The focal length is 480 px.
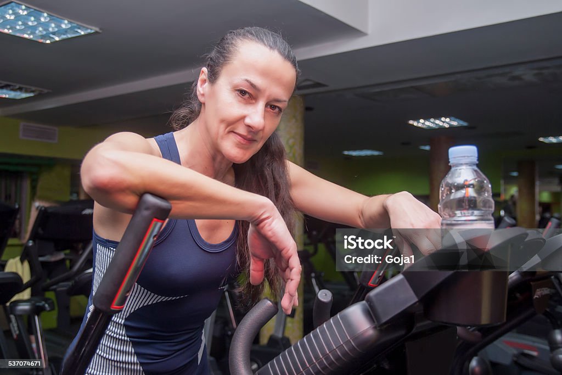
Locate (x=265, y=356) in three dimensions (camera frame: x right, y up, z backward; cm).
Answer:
(-11, -125, -360)

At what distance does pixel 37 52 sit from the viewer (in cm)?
368

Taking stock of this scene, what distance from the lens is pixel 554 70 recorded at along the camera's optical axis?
3.70 m

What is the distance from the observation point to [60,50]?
362cm

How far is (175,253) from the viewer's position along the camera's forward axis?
92 centimetres

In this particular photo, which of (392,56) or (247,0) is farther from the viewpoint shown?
(392,56)

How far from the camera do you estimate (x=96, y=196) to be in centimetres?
57

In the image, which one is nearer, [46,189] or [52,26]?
[52,26]

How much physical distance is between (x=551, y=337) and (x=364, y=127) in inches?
144

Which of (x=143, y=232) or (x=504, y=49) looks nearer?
(x=143, y=232)

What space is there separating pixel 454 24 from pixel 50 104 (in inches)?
162

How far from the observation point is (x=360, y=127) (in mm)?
5809

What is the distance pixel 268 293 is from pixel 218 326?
10.1ft

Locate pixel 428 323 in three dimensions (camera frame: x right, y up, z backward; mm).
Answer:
(177, -163, -578)

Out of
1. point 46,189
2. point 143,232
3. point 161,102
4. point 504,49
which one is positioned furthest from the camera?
point 46,189

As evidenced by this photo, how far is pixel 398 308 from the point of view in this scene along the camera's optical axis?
48cm

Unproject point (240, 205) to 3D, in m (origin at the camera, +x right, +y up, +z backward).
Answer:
(-0.05, -0.02, -0.61)

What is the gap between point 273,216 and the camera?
2.14 feet

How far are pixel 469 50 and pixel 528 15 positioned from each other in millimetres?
628

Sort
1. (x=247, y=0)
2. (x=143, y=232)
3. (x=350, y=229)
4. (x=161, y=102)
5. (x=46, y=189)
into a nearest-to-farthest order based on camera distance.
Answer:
(x=143, y=232)
(x=350, y=229)
(x=247, y=0)
(x=161, y=102)
(x=46, y=189)

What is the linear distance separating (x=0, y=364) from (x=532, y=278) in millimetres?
1289

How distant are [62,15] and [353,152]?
2.02 m

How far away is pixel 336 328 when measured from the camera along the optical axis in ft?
1.70
